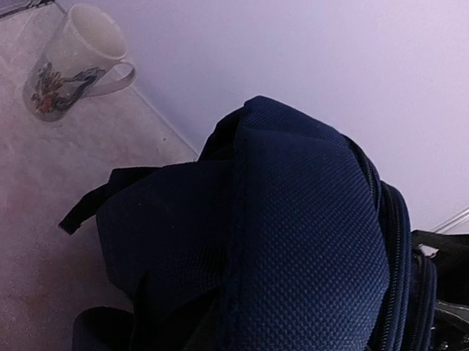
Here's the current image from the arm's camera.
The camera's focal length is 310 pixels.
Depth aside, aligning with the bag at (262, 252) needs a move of 0 centimetres to the left and 4 centimetres up.
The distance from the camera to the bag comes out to 6 centimetres.
